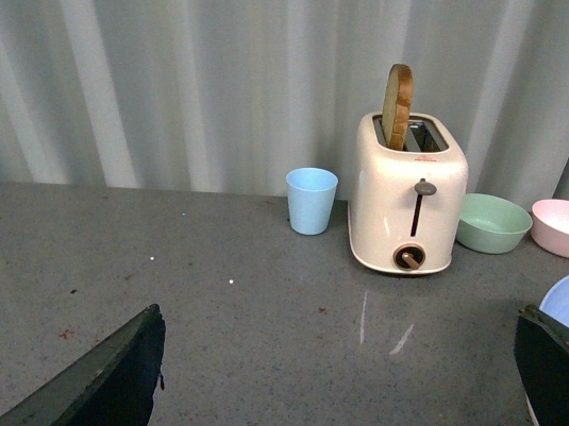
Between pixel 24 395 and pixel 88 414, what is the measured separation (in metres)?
0.417

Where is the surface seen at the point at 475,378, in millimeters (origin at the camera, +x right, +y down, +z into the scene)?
(197, 171, 421)

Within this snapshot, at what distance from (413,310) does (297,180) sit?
27.8 centimetres

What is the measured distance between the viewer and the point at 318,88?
0.681 metres

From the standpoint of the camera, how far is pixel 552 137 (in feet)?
2.130

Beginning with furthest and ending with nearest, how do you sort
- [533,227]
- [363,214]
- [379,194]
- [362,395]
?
[533,227] → [363,214] → [379,194] → [362,395]

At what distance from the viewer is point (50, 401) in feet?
0.221

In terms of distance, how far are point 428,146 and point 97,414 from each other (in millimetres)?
579

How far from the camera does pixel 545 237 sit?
24.81 inches

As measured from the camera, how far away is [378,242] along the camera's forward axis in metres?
0.543

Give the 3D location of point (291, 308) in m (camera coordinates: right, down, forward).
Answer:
(0.009, 0.116, 0.511)

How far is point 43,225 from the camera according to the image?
0.669 metres

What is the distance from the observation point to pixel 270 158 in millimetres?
743

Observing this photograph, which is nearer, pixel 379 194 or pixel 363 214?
pixel 379 194

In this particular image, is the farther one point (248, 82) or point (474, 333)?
point (248, 82)

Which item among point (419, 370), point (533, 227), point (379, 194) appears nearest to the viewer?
point (419, 370)

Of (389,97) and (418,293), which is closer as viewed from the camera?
(418,293)

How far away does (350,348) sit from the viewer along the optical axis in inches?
17.92

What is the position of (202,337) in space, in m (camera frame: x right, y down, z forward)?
(-0.090, 0.138, 0.467)

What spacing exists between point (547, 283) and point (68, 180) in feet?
2.651

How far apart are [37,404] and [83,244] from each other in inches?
24.08

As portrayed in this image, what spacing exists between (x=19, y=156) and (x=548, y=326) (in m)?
0.894

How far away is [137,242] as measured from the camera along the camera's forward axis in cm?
63.1
